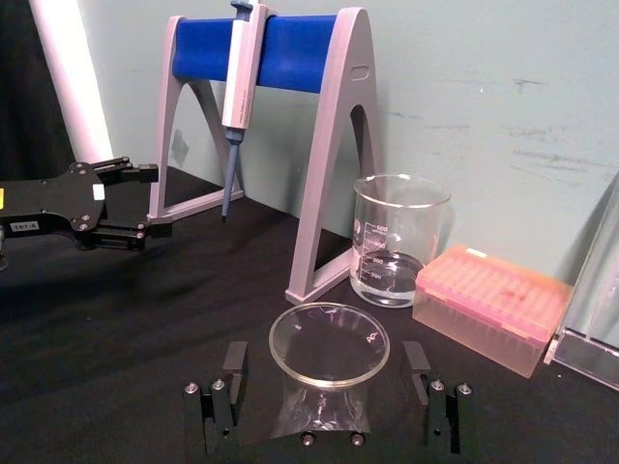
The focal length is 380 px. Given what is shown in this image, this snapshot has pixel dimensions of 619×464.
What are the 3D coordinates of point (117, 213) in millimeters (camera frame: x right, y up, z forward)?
(-293, 29, 586)

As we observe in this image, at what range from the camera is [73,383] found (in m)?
0.298

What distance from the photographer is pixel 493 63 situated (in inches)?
13.34

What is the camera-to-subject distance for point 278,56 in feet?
1.230

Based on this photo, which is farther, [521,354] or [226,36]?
[226,36]

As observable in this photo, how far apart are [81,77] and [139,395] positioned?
868 millimetres

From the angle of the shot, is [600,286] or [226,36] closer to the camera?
[600,286]

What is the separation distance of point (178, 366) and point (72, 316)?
136 mm

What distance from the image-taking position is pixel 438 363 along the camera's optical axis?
325 millimetres

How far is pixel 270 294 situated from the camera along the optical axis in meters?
0.409

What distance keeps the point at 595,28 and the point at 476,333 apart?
256 mm

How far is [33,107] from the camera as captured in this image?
836mm

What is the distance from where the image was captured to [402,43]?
1.275ft

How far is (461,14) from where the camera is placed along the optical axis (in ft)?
1.125

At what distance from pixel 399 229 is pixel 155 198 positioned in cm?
35.4

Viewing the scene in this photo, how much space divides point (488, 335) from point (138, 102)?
2.601ft

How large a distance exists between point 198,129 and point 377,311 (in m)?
0.493

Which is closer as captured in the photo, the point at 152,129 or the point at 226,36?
the point at 226,36

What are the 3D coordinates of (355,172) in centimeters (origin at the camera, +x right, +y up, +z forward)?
(6.1, 7.6, 48.4)

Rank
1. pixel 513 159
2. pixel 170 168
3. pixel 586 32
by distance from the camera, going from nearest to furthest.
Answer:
pixel 586 32
pixel 513 159
pixel 170 168

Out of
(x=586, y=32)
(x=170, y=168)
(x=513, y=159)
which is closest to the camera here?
(x=586, y=32)

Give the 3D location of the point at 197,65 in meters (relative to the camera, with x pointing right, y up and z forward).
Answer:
(-0.133, 0.203, 0.460)

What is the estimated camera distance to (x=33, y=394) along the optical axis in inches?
11.35
